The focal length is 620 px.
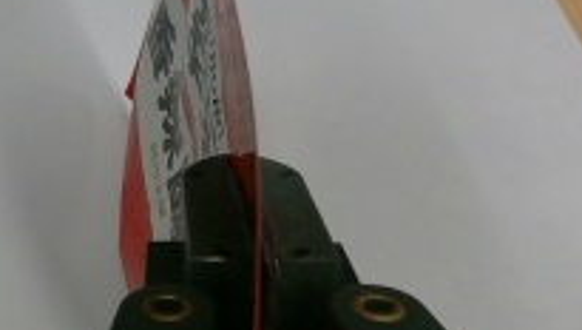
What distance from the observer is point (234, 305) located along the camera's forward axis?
82mm

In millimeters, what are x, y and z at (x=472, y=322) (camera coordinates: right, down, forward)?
(88, 79, 328)

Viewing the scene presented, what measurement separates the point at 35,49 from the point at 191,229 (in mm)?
253

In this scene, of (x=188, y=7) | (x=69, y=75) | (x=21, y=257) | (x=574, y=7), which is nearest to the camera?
(x=188, y=7)

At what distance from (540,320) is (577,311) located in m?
0.023

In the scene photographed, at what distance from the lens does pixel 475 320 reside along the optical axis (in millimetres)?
329

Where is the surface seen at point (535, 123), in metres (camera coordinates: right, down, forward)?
(0.135, -0.023, 0.379)

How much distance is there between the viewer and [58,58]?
303mm

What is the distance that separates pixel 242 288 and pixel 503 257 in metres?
0.289

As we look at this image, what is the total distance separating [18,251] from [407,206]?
0.648ft

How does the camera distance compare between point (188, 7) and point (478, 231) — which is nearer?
point (188, 7)

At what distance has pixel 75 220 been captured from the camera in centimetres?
28.1

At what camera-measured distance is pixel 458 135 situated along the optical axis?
1.184ft

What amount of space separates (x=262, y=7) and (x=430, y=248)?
0.158 m

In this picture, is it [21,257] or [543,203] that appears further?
[543,203]

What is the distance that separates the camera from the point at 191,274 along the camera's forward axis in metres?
0.080

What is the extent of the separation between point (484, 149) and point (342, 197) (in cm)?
9.0

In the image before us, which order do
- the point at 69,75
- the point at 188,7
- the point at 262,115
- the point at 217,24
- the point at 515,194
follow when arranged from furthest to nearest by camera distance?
the point at 515,194 → the point at 262,115 → the point at 69,75 → the point at 188,7 → the point at 217,24

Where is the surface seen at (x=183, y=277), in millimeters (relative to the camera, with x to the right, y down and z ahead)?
(-15, 16, 86)

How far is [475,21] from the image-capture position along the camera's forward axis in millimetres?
390

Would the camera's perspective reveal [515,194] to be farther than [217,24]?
Yes

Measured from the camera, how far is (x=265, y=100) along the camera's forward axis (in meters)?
0.332

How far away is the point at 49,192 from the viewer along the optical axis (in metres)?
0.281
